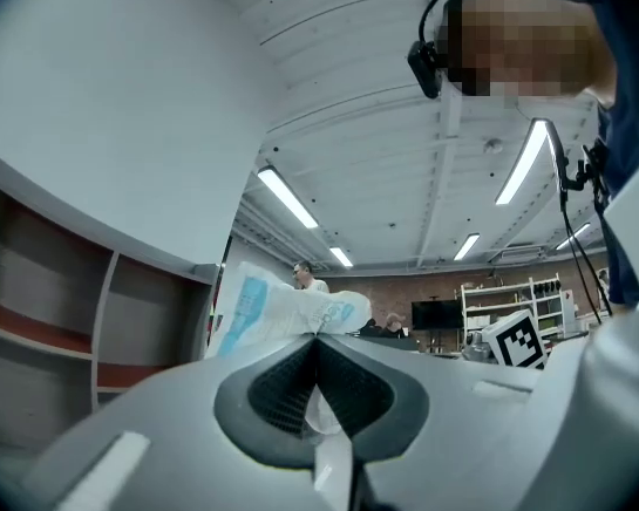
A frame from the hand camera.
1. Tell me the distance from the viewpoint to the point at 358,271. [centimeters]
500 cm
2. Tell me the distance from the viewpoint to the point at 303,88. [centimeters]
118 cm
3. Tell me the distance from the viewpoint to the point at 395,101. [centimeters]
122 cm
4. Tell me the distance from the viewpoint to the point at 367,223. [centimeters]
321 cm
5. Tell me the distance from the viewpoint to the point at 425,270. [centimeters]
449 cm
